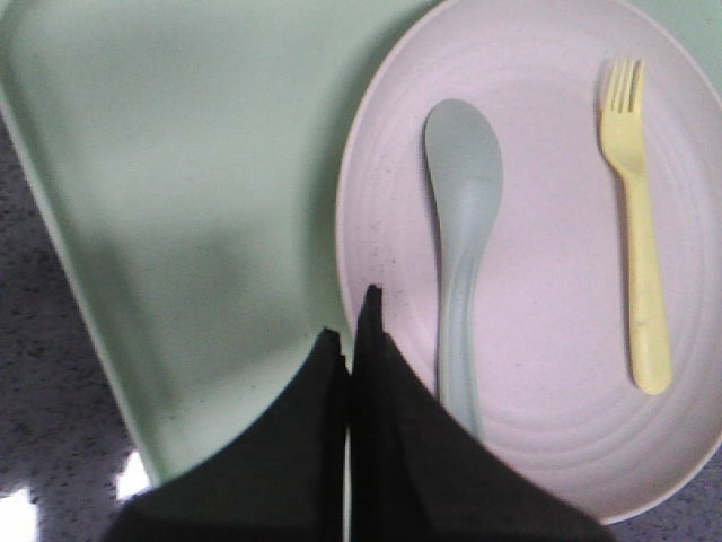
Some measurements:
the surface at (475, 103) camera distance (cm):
25.3
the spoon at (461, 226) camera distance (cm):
23.3
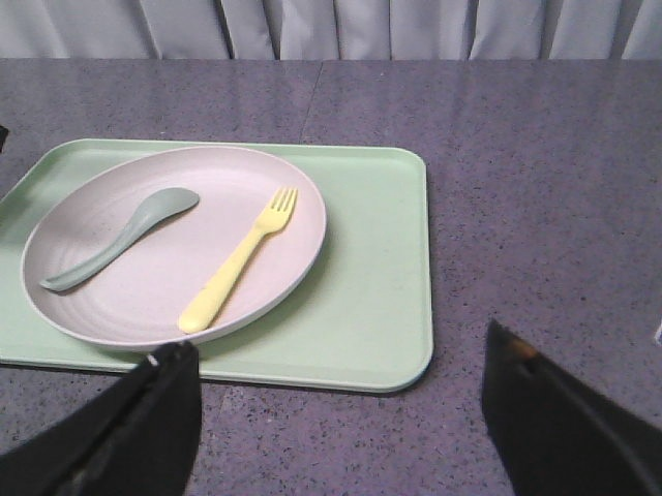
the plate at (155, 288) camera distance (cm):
38.0
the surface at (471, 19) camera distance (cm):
64.8
